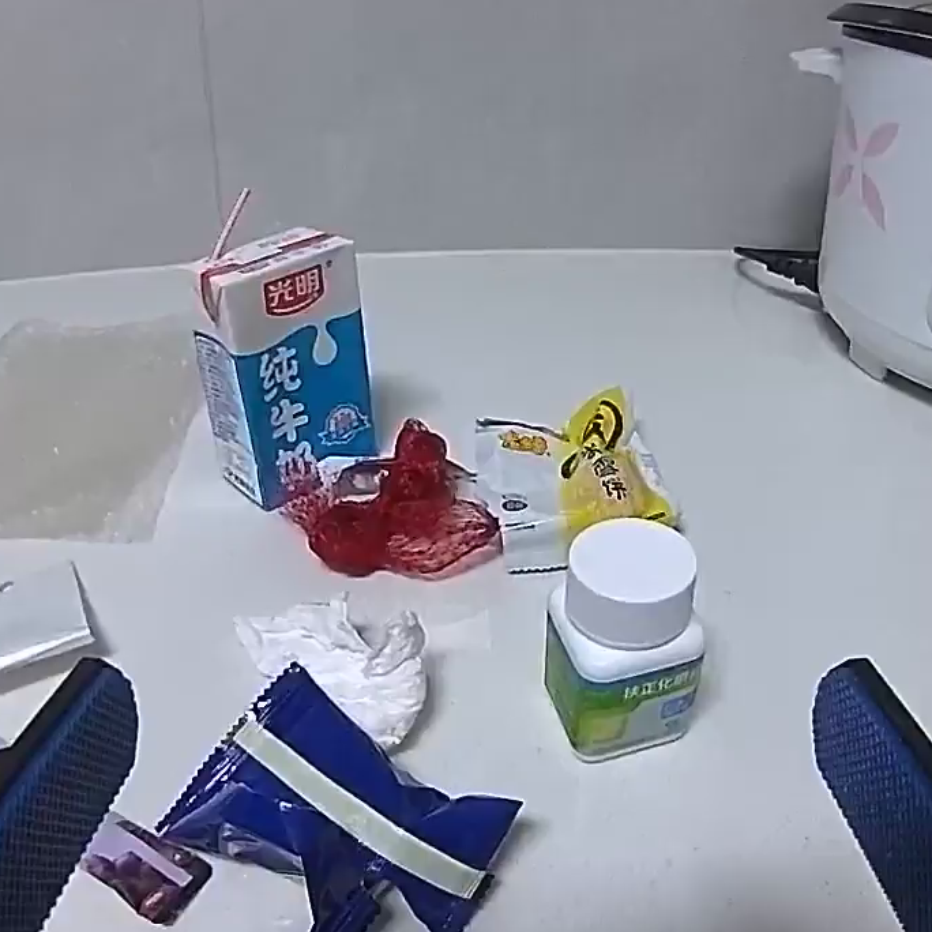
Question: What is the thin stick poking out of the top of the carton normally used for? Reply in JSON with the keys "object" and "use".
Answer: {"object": "straw", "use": "drinking from the carton"}

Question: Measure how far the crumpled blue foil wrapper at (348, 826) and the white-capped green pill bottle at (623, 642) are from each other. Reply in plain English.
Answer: In the real scene, the crumpled blue foil wrapper at (348, 826) and the white-capped green pill bottle at (623, 642) are separated by 3.5 inches, point to point.

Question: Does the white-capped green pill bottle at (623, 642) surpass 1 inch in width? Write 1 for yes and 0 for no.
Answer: 1

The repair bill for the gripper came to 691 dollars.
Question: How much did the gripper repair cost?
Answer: The gripper repair cost 691 dollars.

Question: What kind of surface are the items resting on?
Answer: A smooth white countertop

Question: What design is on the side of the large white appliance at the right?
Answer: A pink flower

